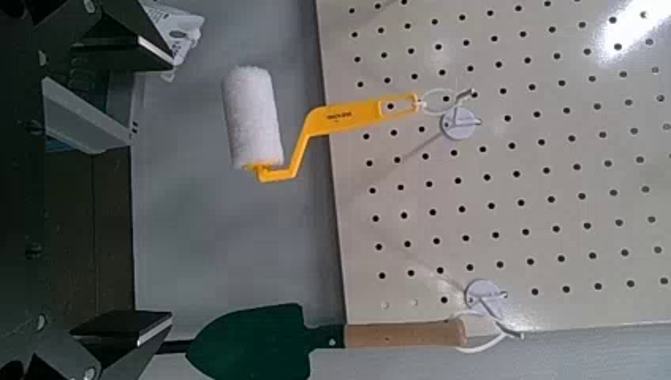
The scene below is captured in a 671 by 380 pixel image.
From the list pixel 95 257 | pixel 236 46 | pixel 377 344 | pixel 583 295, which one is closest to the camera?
pixel 377 344

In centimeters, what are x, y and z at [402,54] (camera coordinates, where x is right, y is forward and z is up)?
(7.0, 36.6, 14.8)

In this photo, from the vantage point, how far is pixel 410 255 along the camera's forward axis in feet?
1.128

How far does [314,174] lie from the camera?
39.6 cm

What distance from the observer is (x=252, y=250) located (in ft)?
1.301

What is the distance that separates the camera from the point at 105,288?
0.375 meters

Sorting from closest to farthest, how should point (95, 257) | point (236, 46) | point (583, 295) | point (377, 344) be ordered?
point (377, 344) → point (583, 295) → point (95, 257) → point (236, 46)

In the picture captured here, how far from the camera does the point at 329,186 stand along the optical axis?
1.288 feet

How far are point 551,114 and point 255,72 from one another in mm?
289

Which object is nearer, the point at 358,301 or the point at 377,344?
the point at 377,344

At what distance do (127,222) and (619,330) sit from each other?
0.558 m

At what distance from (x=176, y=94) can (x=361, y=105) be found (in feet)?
0.896

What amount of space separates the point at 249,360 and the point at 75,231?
25.1cm

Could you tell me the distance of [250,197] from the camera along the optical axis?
40.3cm

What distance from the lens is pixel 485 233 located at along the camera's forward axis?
1.108 ft

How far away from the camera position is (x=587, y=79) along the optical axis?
341mm

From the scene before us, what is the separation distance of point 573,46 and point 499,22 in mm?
77

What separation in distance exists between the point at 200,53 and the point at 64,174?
8.28 inches

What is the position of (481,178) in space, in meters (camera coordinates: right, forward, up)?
(0.145, 0.343, 0.014)

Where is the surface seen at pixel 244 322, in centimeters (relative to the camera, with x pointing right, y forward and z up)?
(-7.2, 26.7, -10.2)

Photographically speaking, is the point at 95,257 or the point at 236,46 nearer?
the point at 95,257

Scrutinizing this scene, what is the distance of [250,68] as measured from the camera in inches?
10.48

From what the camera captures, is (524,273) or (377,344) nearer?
(377,344)
